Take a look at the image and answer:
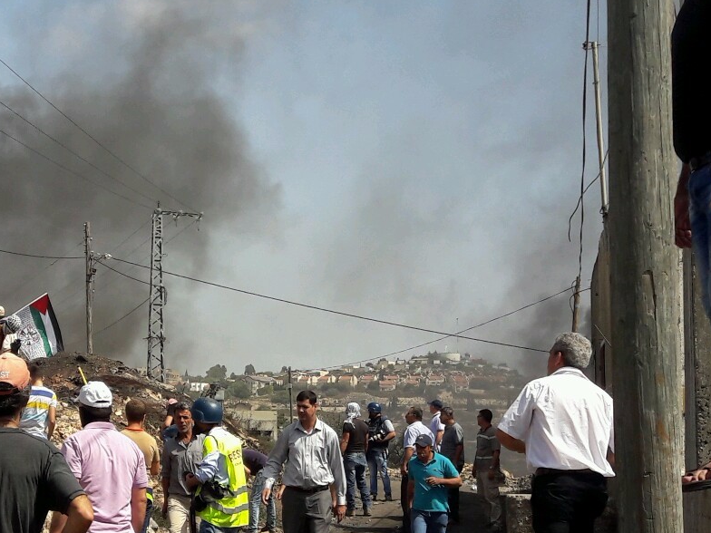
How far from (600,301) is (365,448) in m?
8.34

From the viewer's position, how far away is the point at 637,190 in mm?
4065

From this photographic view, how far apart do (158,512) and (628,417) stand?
12094 millimetres

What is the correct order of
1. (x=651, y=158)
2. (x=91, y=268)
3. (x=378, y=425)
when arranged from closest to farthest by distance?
(x=651, y=158)
(x=378, y=425)
(x=91, y=268)

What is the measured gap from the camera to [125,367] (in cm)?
2707

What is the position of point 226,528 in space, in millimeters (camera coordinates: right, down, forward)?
(-1009, 2056, 10008)

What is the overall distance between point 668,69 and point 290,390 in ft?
171

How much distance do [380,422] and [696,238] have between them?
17322 millimetres

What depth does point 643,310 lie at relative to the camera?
13.3 feet

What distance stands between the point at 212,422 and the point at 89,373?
15.5 metres

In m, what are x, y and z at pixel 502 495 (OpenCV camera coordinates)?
(1.54, 2.45, 14.10)

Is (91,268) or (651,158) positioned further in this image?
(91,268)

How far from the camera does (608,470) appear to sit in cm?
686

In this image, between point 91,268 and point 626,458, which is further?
point 91,268

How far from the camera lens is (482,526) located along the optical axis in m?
19.2

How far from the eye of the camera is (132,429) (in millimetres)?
9474

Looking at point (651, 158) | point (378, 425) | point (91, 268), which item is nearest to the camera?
point (651, 158)

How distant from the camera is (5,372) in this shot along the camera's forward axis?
4589 mm

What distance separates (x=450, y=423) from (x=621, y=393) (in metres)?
13.8

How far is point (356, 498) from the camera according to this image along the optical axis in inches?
893

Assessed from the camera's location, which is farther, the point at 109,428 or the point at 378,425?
the point at 378,425

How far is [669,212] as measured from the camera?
4.04 m

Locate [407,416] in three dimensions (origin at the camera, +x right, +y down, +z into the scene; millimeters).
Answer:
(667, 2010, 17458)
